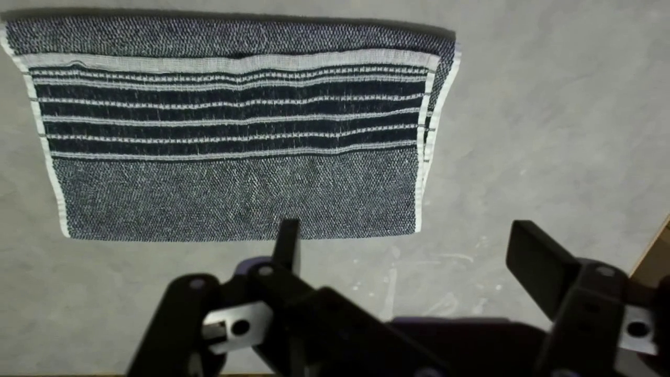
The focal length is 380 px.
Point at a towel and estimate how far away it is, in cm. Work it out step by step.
Pixel: (226, 124)
Edge pixels: (36, 125), (435, 136)
Size in pixels = √((435 − 36)² + (136 − 125)²) = 399 px
Actual size ≈ 42.9 cm
Depth = focal length × actual size / size in pixels = 380 × 42.9 / 399 = 40.9 cm
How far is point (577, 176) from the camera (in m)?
0.497
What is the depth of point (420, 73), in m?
0.380
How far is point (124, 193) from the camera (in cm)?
45.2
